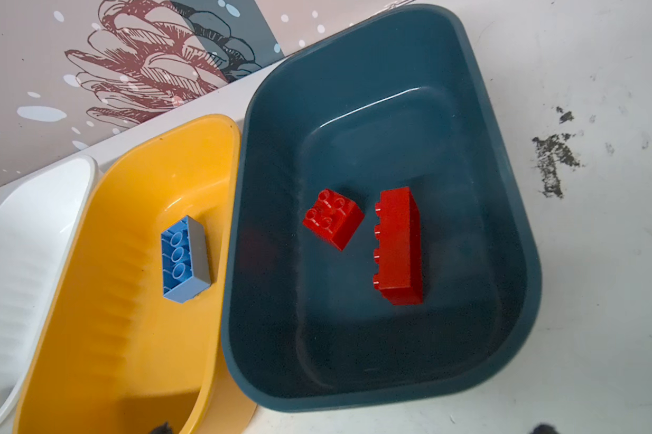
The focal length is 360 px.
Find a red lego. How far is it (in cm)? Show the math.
Location: (334, 217)
Edge pixels: (314, 204), (354, 231)
Apparent size = √((354 - 314)² + (231 - 204)²) = 48 px
Actual size ≈ 3.6 cm
Distance = focal length × actual size / apparent size = 360 × 3.6 / 48 = 27.0 cm
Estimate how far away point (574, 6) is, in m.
0.28
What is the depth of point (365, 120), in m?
0.31
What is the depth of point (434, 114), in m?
0.28
